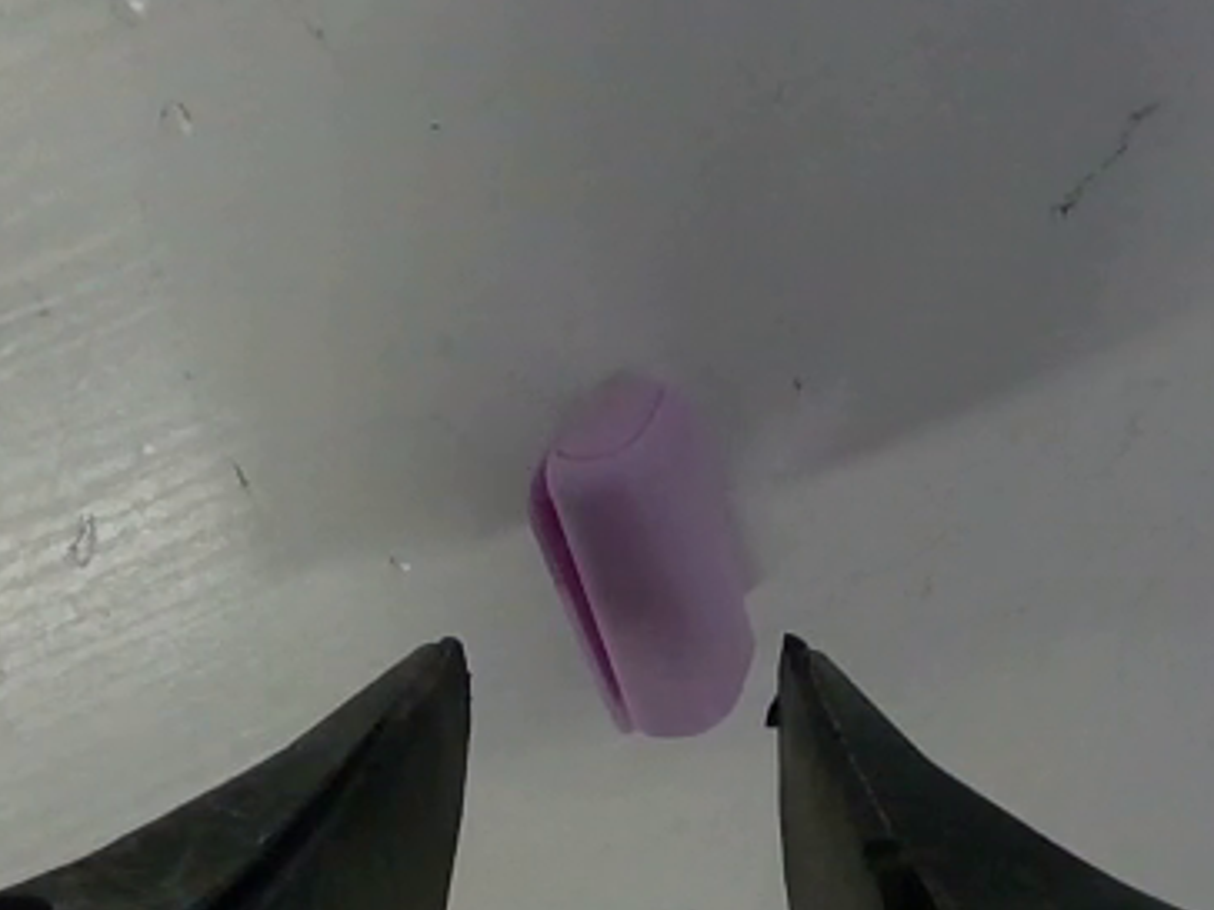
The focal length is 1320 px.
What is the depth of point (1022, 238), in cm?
16.6
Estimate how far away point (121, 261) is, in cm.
14.4
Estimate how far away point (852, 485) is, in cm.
17.7
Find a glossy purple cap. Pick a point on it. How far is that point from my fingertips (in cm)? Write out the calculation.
Where the fingertips would meet: pixel (617, 679), depth ≈ 14.9 cm
Glossy purple cap: pixel (632, 508), depth ≈ 15.2 cm
Forward = object depth − fingertip depth = 15.2 − 14.9 = 0.3 cm
Right of the fingertips ≈ 0.2 cm
Down from the fingertips ≈ -1.9 cm
Straight-line distance = √(forward² + right² + down²) = √(0.3² + 0.2² + (-1.9)²) = 1.9 cm
